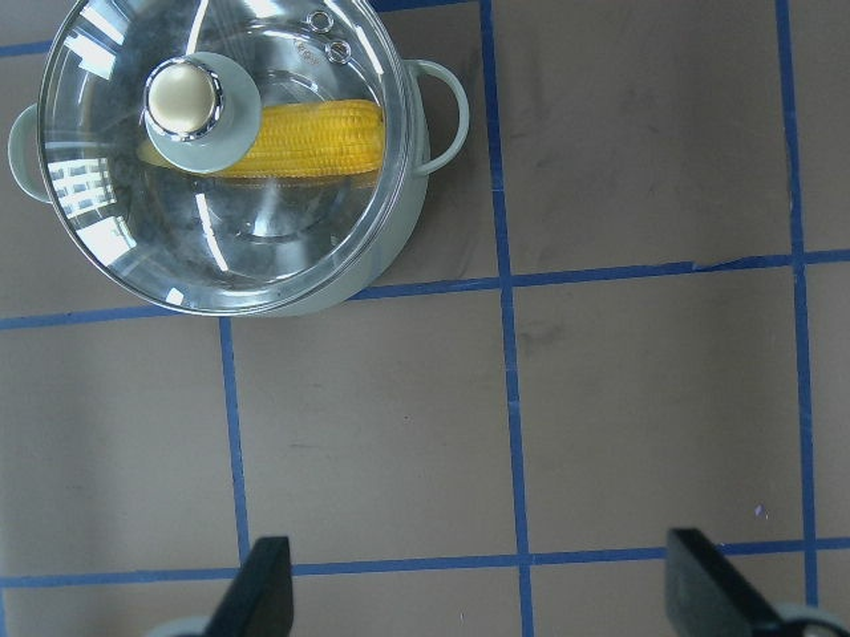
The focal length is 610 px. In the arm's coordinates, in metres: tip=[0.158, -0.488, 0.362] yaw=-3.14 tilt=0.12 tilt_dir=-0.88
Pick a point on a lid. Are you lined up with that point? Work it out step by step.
Lid: pixel (120, 224)
Going straight down, the gripper lands at: (477, 386)
Offset right in the picture ~ -0.241 m
Offset up in the picture ~ 0.126 m
Picture right, in the arm's axes = (cos(yaw), sin(yaw)) = (cos(-3.14), sin(-3.14)) = (-1.000, -0.002)
Picture up, in the arm's axes = (-sin(yaw), cos(yaw)) = (0.002, -1.000)
Move = offset right * picture right + offset up * picture up = -0.241 * (-1.000, -0.002) + 0.126 * (0.002, -1.000) = (0.241, -0.126) m
New position = tip + move = (0.158, -0.488) + (0.241, -0.126) = (0.399, -0.614) m
Length of the move = sqrt(0.241**2 + (-0.126)**2) = 0.272 m
Lined up (within 0.02 m)? 0.272 >= 0.02, so no
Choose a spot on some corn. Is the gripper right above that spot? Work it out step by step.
Corn: pixel (327, 137)
Going straight down, the gripper lands at: (477, 386)
Offset right in the picture ~ -0.100 m
Offset up in the picture ~ 0.185 m
Picture right, in the arm's axes = (cos(yaw), sin(yaw)) = (cos(-3.14), sin(-3.14)) = (-1.000, -0.002)
Picture up, in the arm's axes = (-sin(yaw), cos(yaw)) = (0.002, -1.000)
Move = offset right * picture right + offset up * picture up = -0.100 * (-1.000, -0.002) + 0.185 * (0.002, -1.000) = (0.100, -0.185) m
New position = tip + move = (0.158, -0.488) + (0.100, -0.185) = (0.258, -0.673) m
Length of the move = sqrt(0.100**2 + (-0.185)**2) = 0.210 m
Lined up (within 0.02 m)? 0.210 >= 0.02, so no
